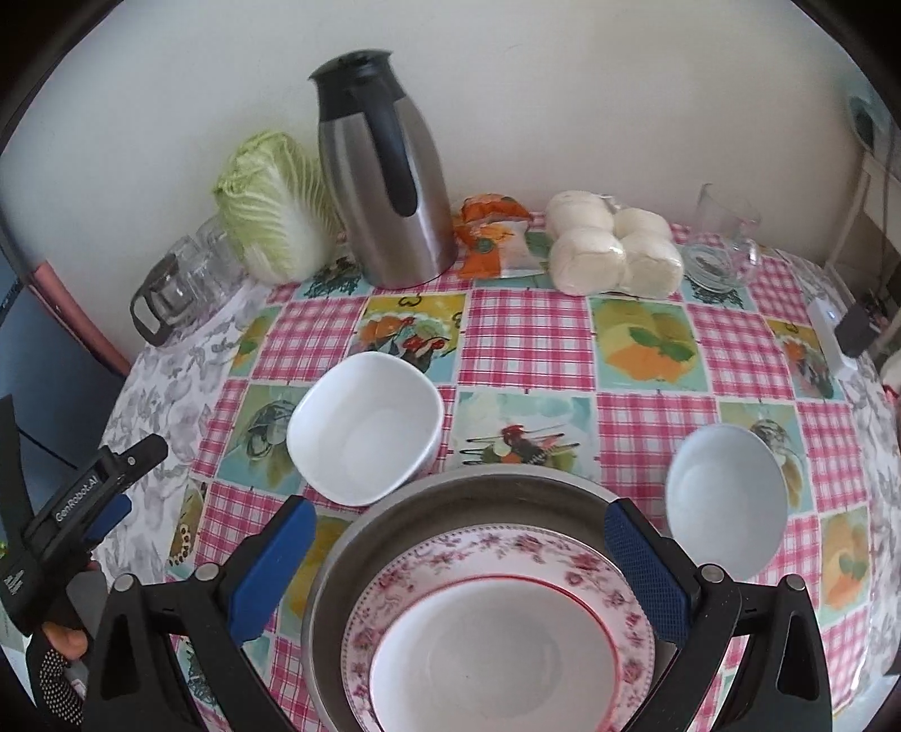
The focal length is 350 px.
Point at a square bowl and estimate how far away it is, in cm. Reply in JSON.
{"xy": [365, 428], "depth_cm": 29.6}
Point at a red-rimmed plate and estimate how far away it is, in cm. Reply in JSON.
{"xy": [495, 658], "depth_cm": 17.0}
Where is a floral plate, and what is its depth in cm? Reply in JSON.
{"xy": [508, 545], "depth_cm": 18.8}
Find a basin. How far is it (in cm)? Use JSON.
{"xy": [361, 541], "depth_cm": 19.1}
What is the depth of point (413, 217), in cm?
32.0
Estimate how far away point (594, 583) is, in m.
0.171
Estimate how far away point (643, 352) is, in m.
0.292
